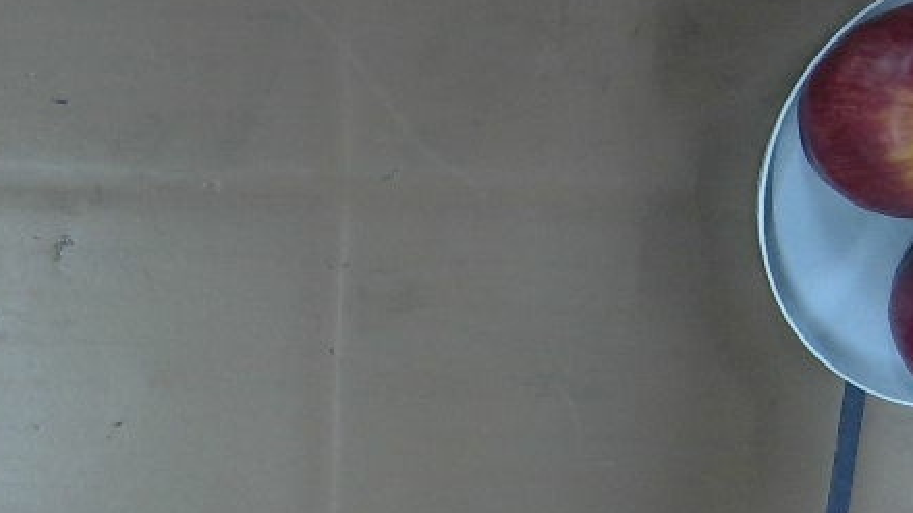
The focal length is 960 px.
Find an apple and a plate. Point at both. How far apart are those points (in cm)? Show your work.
Apple: pixel (880, 113), depth ≈ 33.9 cm
Plate: pixel (831, 250), depth ≈ 41.1 cm
Gap in the image plane ≈ 4.8 cm
Depth gap = 41.1 - 33.9 = 7.2 cm
Distance = sqrt(gap in the image plane^2 + depth gap^2) = sqrt(4.8^2 + 7.2^2) = 8.7 cm
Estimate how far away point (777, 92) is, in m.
0.40
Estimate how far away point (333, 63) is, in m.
0.40
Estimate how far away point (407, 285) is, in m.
0.42
